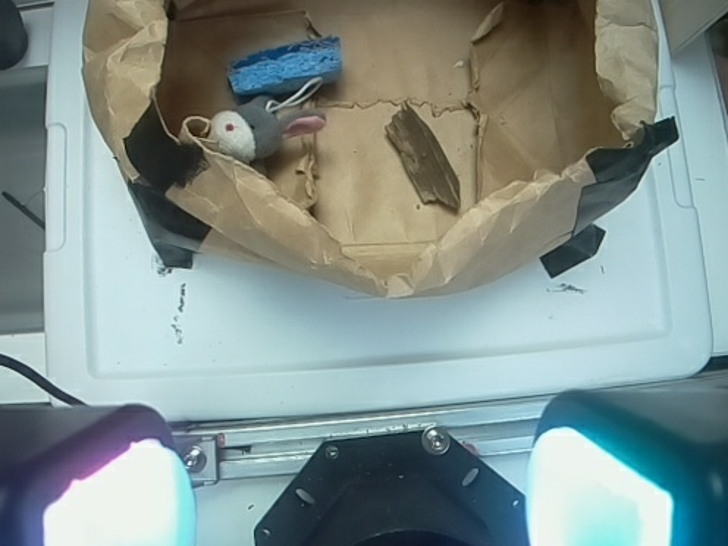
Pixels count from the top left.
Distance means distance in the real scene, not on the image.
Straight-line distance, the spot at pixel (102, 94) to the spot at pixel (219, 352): 158 millimetres.
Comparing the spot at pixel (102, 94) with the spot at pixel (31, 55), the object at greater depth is the spot at pixel (31, 55).
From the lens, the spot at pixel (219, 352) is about 283 millimetres away.
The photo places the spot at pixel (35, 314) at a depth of 295 millimetres.
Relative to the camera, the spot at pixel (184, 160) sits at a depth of 173 millimetres.
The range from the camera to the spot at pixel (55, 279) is 284 millimetres.
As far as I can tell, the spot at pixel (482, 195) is 289 millimetres from the camera.
